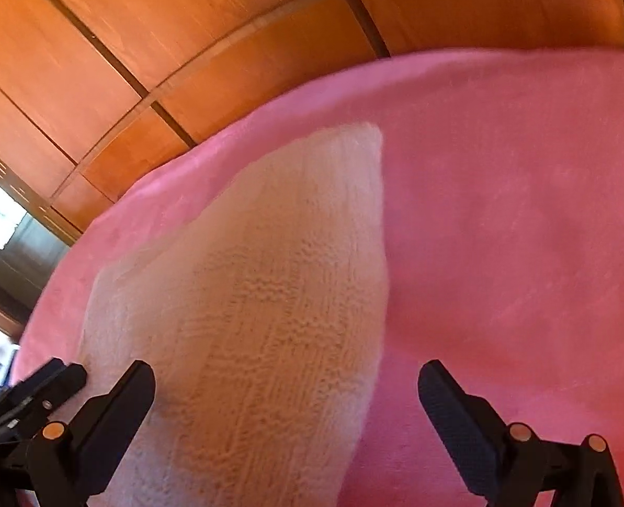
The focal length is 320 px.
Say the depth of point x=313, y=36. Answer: About 0.377 meters
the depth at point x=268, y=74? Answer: About 0.441 meters
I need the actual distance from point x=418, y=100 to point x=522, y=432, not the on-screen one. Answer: About 0.312 meters
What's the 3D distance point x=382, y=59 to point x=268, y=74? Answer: About 0.175 meters
